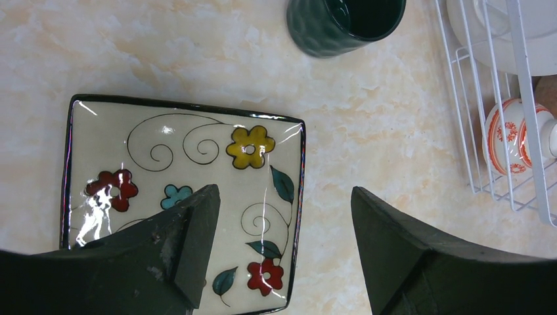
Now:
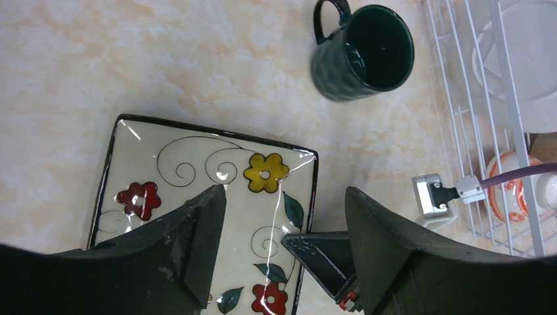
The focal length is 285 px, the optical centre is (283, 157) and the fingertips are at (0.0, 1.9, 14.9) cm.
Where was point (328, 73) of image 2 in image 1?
[306, 24]
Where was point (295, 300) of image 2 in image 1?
[291, 273]
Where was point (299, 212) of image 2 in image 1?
[289, 185]
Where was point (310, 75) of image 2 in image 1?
[286, 29]
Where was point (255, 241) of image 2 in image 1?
[246, 220]
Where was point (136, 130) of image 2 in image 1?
[98, 111]
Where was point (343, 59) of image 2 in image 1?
[323, 6]
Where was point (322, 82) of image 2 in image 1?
[300, 36]
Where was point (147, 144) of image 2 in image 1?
[113, 127]
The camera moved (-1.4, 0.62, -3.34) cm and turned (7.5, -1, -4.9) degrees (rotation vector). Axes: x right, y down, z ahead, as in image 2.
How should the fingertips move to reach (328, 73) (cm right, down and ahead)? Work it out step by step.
In image 1: (306, 24)
Lens distortion: small
Corrected for the turn = (306, 24) rotated by (-7.5, 1, 4.9) degrees = (319, 69)
Shift in x = 319 - 328 = -9 px, too small to triangulate
Depth by eye ≈ 31.1 cm
Right of the camera = (x - centre x) · depth / focal length = (328 - 283) · 31.1 / 285 = 4.9 cm
Down from the camera = (y - centre y) · depth / focal length = (73 - 157) · 31.1 / 285 = -9.2 cm
From the fingertips = (right, down, depth) - fingertips = (4.9, -9.2, 31.1) - (0.0, 1.9, 14.9) = (4.9, -11.1, 16.2) cm
Between the fingers? no
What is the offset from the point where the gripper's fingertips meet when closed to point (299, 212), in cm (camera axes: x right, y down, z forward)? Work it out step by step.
In image 1: (289, 185)
Lens distortion: small
Corrected for the turn = (289, 185) rotated by (-7.5, 1, 4.9) degrees = (290, 224)
Shift in y = 224 - 212 = 12 px
Pixels from centre = 224 - 157 = 67 px
Depth = (focal length · move down - pixels from centre · move ahead) / shift = (285 · 0.62 - 67 · (-3.34)) / 12 = (176.7 - (-223.78)) / 12 = 400.48 / 12 = 33.4 cm
Right of the camera = (x - centre x) · depth / focal length = (299 - 283) · 33.4 / 285 = 1.9 cm
Down from the camera = (y - centre y) · depth / focal length = (212 - 157) · 33.4 / 285 = 6.4 cm
From the fingertips = (right, down, depth) - fingertips = (1.9, 6.4, 33.4) - (0.0, 1.9, 14.9) = (1.9, 4.5, 18.5) cm
Between the fingers? no
